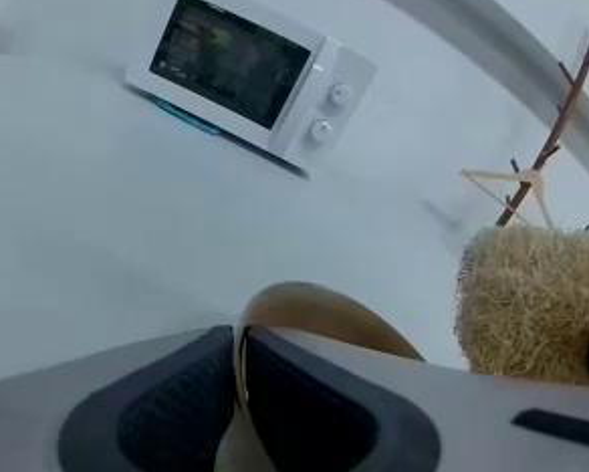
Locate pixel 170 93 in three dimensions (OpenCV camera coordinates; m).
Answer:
(-0.229, -0.265, 0.494)

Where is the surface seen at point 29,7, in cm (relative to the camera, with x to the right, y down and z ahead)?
(-102.0, -87.5, 69.0)

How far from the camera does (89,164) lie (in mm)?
230

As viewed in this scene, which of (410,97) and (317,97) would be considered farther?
(410,97)

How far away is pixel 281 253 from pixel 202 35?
429 millimetres

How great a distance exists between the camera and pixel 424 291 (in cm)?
42.3

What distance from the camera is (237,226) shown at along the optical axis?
0.965ft

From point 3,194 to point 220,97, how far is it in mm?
437

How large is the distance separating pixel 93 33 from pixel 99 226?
3.637 feet

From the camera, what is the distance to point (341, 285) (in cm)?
31.3

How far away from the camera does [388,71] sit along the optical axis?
3.105 ft

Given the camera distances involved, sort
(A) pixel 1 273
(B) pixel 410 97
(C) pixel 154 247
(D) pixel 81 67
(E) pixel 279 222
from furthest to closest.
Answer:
(B) pixel 410 97, (D) pixel 81 67, (E) pixel 279 222, (C) pixel 154 247, (A) pixel 1 273

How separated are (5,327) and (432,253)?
0.683 metres

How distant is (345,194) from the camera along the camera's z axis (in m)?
0.670

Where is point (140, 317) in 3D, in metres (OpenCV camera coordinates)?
(-0.081, 0.047, 0.150)

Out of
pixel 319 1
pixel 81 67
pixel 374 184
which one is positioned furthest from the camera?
pixel 374 184

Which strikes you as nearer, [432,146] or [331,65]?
[331,65]

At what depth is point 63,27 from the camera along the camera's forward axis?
75.8 cm

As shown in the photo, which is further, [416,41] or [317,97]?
[416,41]

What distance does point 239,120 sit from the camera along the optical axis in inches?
20.82

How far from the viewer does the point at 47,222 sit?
0.505ft

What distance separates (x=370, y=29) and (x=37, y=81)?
0.979 m

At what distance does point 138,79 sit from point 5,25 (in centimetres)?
105.4
